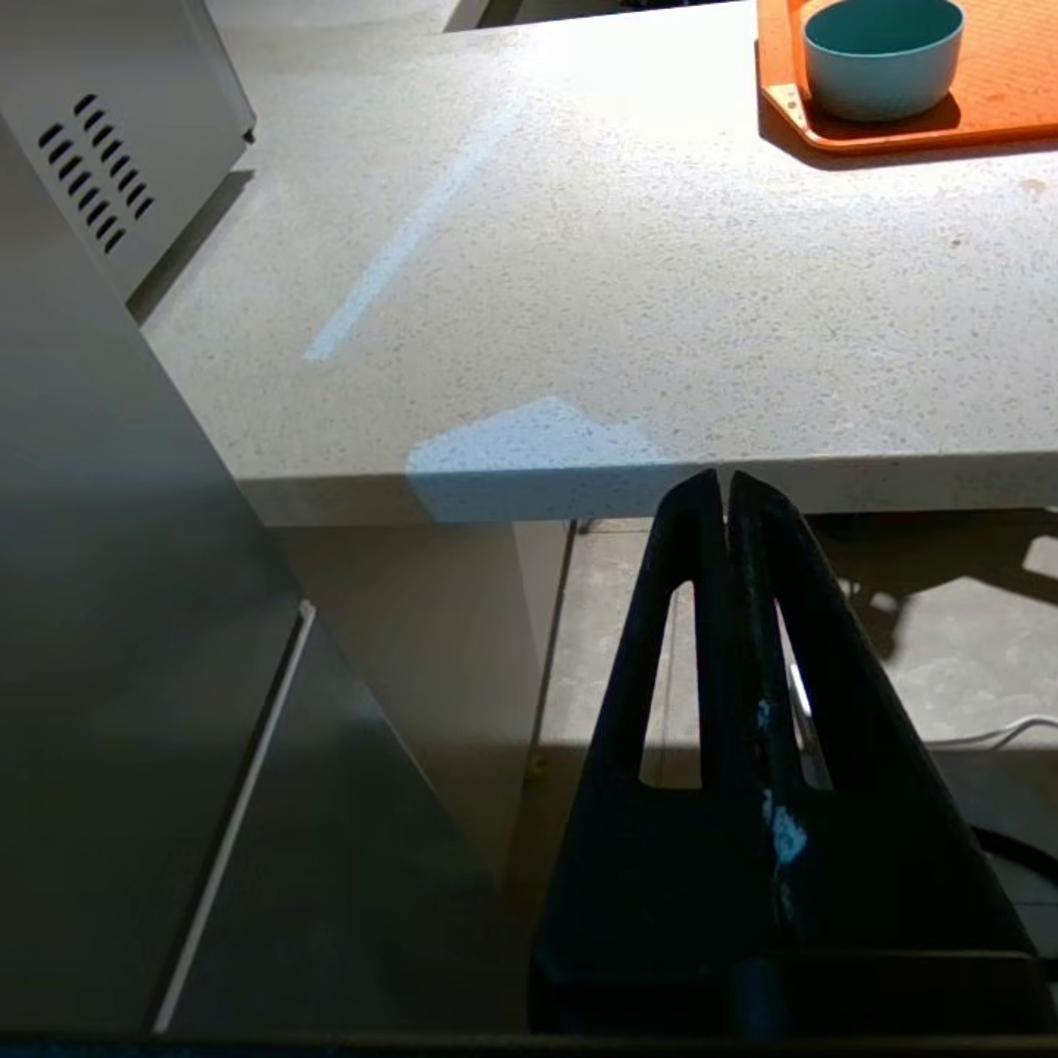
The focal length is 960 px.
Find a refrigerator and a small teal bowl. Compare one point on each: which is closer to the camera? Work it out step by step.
Refrigerator: at (75, 820), depth ≈ 31.7 cm
Small teal bowl: at (885, 78), depth ≈ 62.9 cm
Compare the depths: 31.7 < 62.9
Closer to the camera: refrigerator
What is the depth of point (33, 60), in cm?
50.8
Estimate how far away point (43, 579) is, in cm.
30.8
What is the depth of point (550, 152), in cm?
70.3
